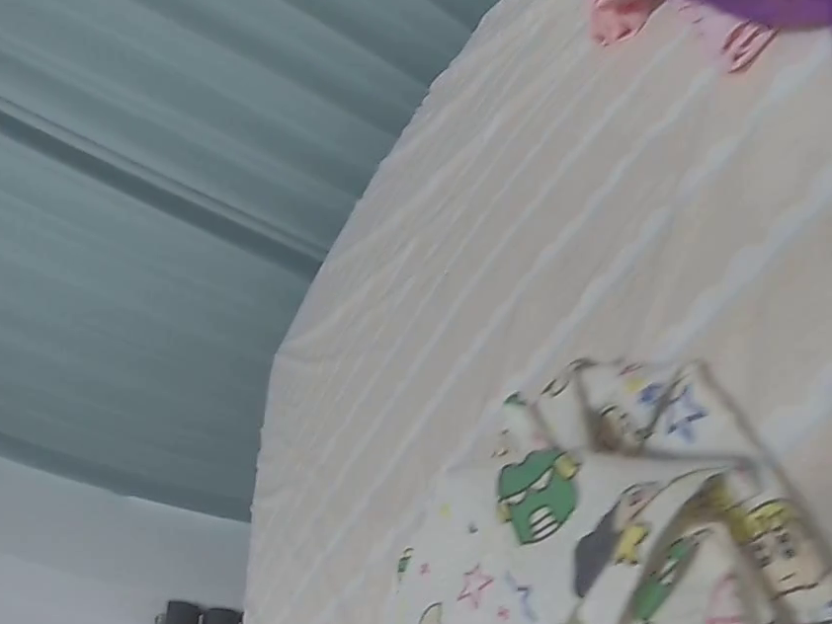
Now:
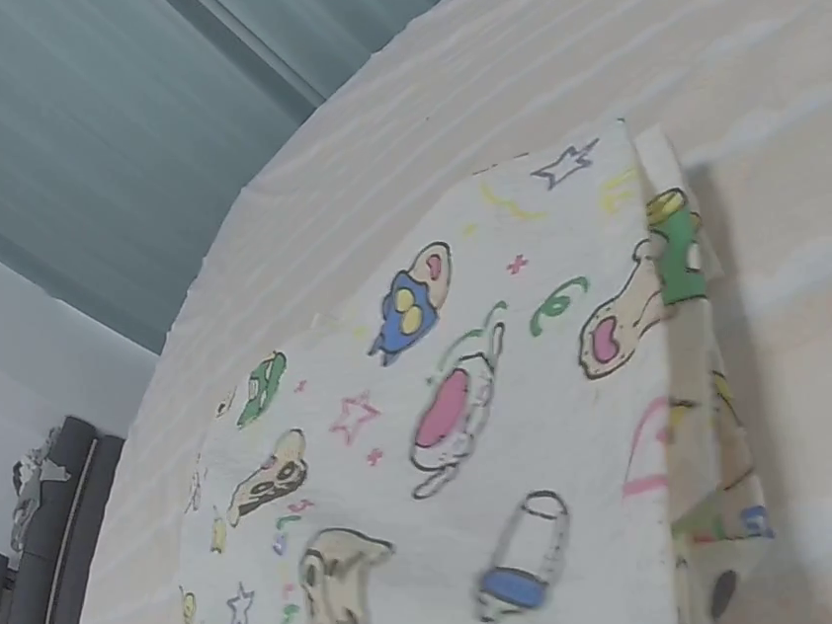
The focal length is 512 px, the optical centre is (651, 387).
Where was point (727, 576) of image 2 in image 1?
out of view
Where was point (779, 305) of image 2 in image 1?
[814, 429]
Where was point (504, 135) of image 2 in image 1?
[529, 293]
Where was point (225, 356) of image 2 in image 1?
[330, 530]
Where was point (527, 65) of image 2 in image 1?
[520, 213]
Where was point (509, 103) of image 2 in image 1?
[520, 257]
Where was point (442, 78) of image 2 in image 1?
[440, 230]
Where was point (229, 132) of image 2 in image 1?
[243, 307]
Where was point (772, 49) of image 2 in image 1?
[739, 174]
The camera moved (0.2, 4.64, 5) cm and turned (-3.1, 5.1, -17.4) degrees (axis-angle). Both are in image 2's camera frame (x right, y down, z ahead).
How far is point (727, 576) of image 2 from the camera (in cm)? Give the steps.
In image 1: out of view, so can't triangulate
Depth by eye ≈ 11.2 cm
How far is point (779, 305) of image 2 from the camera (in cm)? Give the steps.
In image 1: (814, 429)
Lens distortion: small
Corrected for the turn = (814, 429) rotated by (3.1, -5.1, 17.4) degrees = (750, 440)
Disparity in y = 440 - 305 = 135 px
Pixels from centre = 440 - 387 = 53 px
Depth = (focal length × move down - pixels from centre × move ahead) / disparity = (512 × 4.64 - 53 × 5) / 135 = (2375.68 - 265) / 135 = 2110.68 / 135 = 15.6 cm
